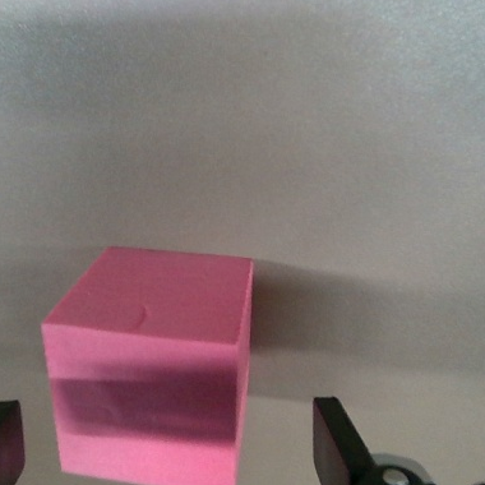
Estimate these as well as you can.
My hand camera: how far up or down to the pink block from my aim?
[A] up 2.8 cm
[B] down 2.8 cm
A
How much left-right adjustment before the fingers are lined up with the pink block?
Left 0.6 cm
